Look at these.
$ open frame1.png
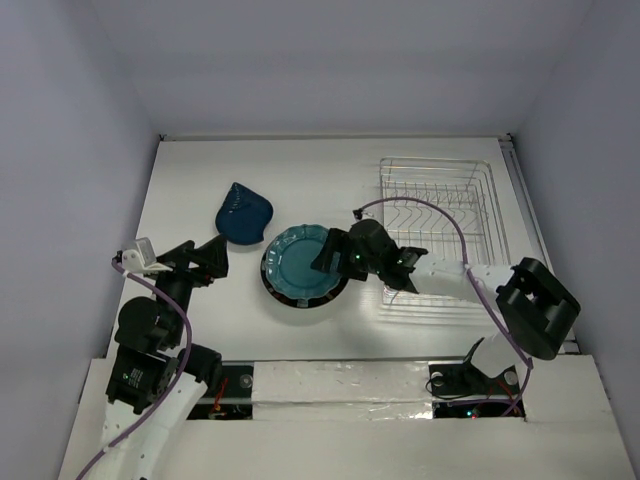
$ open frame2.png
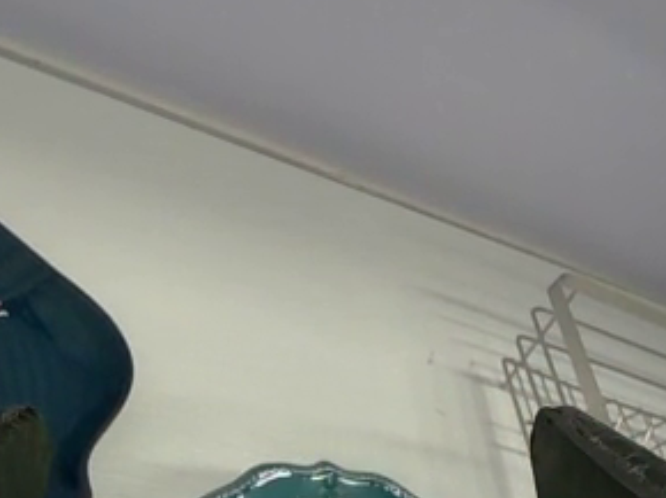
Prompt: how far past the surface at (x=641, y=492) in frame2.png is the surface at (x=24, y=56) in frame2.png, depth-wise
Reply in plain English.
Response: Around 62.1 centimeters, I think.

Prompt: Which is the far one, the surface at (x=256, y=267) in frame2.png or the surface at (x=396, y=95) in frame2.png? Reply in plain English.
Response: The surface at (x=396, y=95) in frame2.png is farther.

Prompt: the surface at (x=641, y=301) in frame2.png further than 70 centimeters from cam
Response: yep

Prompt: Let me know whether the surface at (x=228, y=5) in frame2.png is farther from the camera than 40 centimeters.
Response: yep

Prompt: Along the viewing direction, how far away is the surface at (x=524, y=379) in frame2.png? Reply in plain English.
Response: 75.3 centimeters.

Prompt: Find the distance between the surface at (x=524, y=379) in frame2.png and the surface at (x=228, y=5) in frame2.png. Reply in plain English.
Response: Around 39.3 centimeters, point to point.

